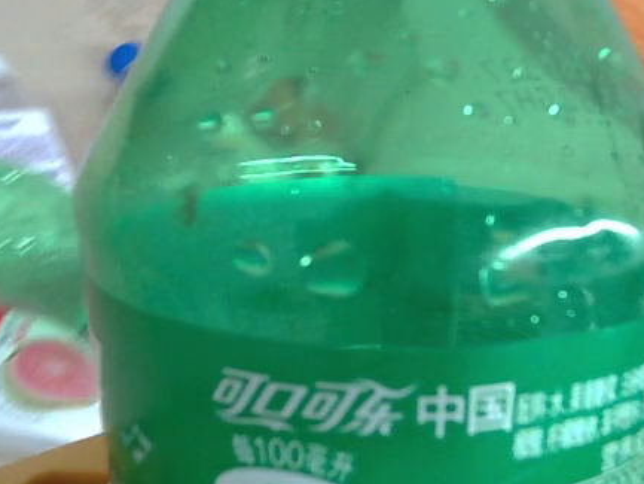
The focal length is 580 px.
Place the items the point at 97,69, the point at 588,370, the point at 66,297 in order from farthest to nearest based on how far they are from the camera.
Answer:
the point at 97,69, the point at 66,297, the point at 588,370

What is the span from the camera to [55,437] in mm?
267

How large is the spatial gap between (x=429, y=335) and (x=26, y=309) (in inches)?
10.46

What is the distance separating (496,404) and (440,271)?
11mm

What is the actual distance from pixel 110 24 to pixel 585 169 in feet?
1.595

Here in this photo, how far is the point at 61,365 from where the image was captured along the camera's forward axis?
0.279 meters

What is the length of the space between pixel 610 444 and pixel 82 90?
44.1 cm

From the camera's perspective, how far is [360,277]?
48 mm

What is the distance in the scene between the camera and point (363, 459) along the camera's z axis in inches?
1.82

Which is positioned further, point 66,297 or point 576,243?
point 66,297

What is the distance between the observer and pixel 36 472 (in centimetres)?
7.1

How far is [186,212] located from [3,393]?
257 mm

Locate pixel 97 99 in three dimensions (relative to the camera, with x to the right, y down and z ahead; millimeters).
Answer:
(-160, -102, 422)

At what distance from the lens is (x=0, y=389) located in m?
0.266

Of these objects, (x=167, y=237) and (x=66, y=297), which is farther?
(x=66, y=297)

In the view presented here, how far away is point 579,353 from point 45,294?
25.7 centimetres

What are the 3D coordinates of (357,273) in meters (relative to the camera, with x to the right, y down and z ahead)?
(0.003, 0.003, 0.048)

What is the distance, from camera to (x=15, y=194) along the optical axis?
0.258m

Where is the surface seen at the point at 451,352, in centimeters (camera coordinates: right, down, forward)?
(1.0, 0.9, 4.6)

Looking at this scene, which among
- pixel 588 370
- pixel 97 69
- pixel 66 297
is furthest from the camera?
pixel 97 69

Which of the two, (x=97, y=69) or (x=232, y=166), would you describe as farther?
(x=97, y=69)

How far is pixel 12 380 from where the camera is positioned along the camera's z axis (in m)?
0.269

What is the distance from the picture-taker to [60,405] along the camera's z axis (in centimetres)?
27.1
